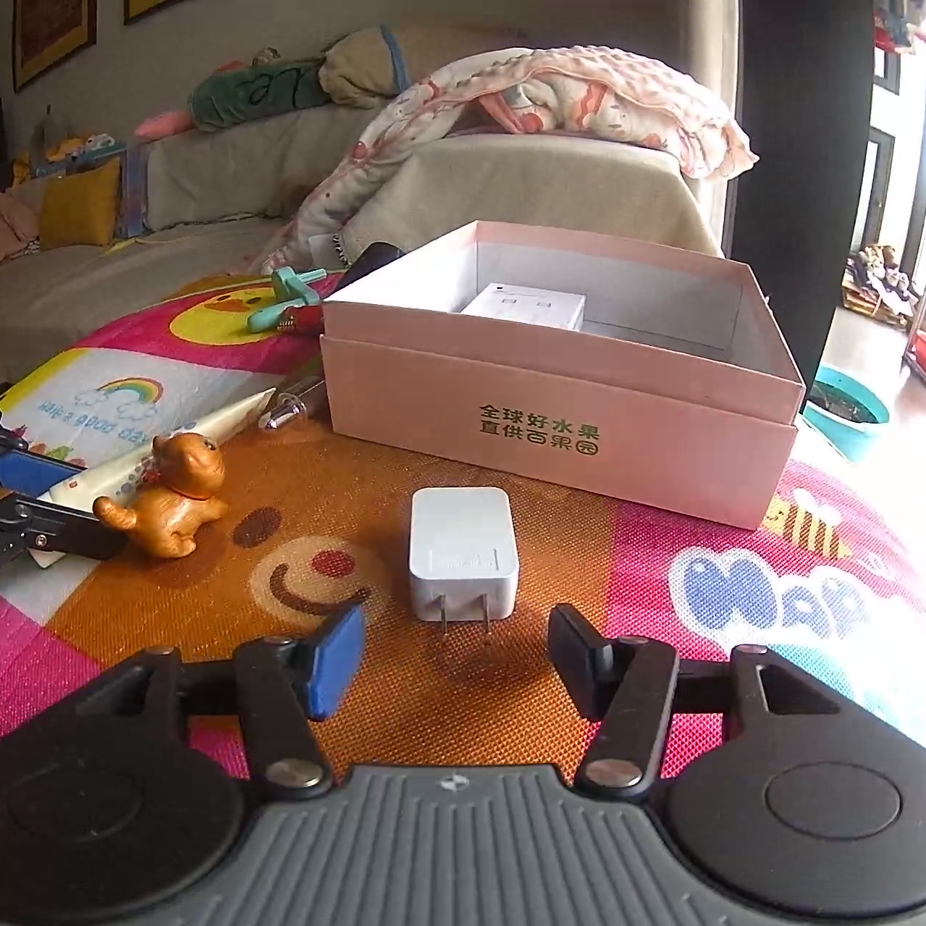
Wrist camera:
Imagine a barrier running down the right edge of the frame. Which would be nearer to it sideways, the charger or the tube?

the charger

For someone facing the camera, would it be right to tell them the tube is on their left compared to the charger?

no

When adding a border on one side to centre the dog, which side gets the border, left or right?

left

